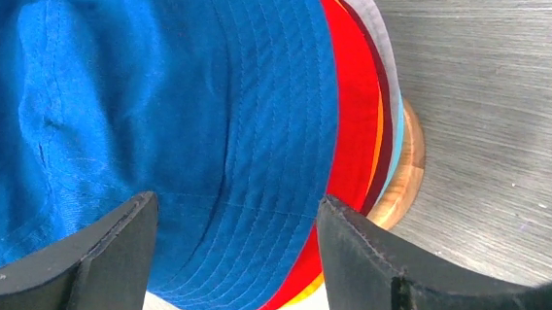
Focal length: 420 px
[request] To back the gripper away from the round wooden stand located at column 389, row 209 along the image's horizontal axis, should it move left or right?
A: left
B: right
[reply] A: left
[request] In comparison to the round wooden stand located at column 389, row 209, how is the royal blue hat placed relative to the camera: farther or closer?
A: closer
B: farther
[reply] A: closer
[request] hey, quick one: which side does the royal blue hat need to scoot toward to be centred horizontally in the picture?
A: left
B: right
[reply] B: right
[request] To reach the royal blue hat, which vertical direction in the picture must the round wooden stand located at column 389, row 209 travel?
A: down
B: up
[reply] B: up
